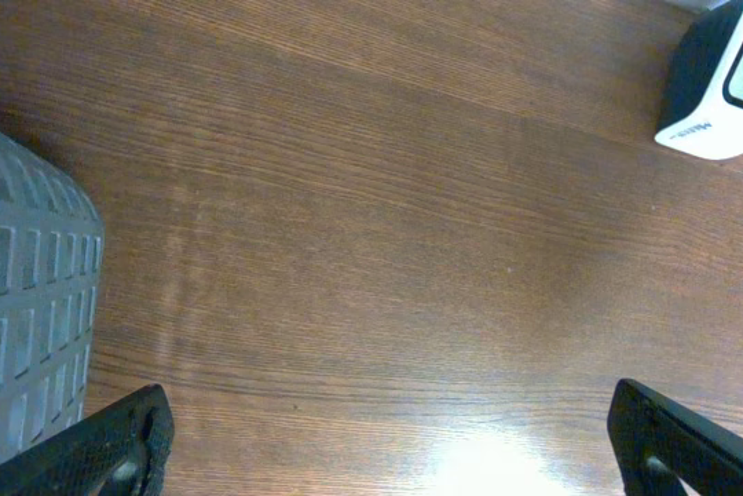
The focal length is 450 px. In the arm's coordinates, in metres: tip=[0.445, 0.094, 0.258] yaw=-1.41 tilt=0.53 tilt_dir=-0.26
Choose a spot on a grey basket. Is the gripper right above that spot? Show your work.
Grey basket: at (26, 222)
Going straight down, the gripper lands at: (314, 297)
Gap right in the picture ≈ -0.130 m
Gap up in the picture ≈ 0.045 m
Picture right, in the arm's axes = (cos(yaw), sin(yaw)) = (cos(-1.41), sin(-1.41)) = (0.160, -0.987)
Picture up, in the arm's axes = (-sin(yaw), cos(yaw)) = (0.987, 0.160)
Move = gap right * picture right + gap up * picture up = -0.130 * (0.160, -0.987) + 0.045 * (0.987, 0.160) = (0.024, 0.136) m
Goal = tip + move = (0.445, 0.094) + (0.024, 0.136) = (0.469, 0.230) m
Length of the move = sqrt(0.024^2 + 0.136^2) = 0.138 m
Lined up (within 0.02 m)? 0.138 >= 0.02, so no
